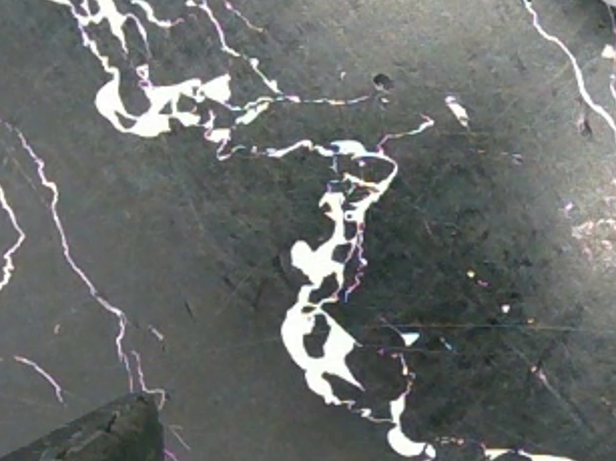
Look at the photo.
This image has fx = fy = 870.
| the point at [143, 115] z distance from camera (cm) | 21 |
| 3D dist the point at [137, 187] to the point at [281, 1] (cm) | 6 |
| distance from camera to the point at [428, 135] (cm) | 21 |
